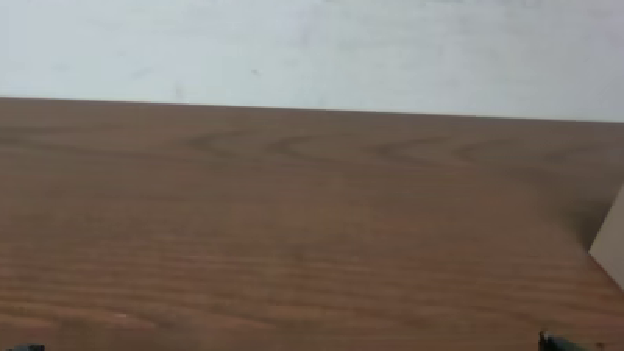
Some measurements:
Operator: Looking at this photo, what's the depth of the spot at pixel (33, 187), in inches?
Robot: ~16.8 inches
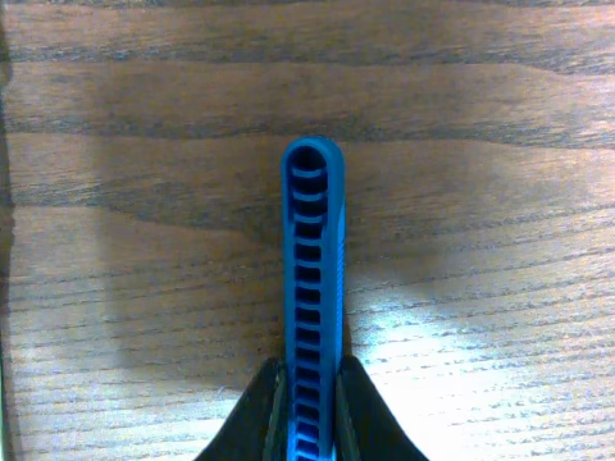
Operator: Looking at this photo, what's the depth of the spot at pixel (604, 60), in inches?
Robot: ~3.3 inches
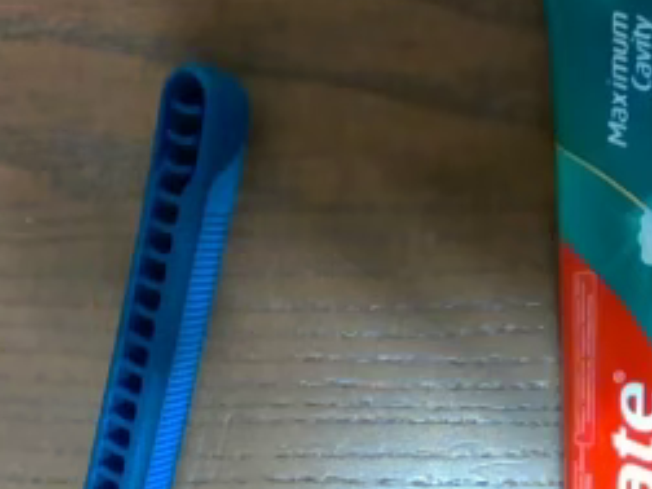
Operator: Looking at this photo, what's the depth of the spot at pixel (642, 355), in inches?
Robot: ~4.4 inches
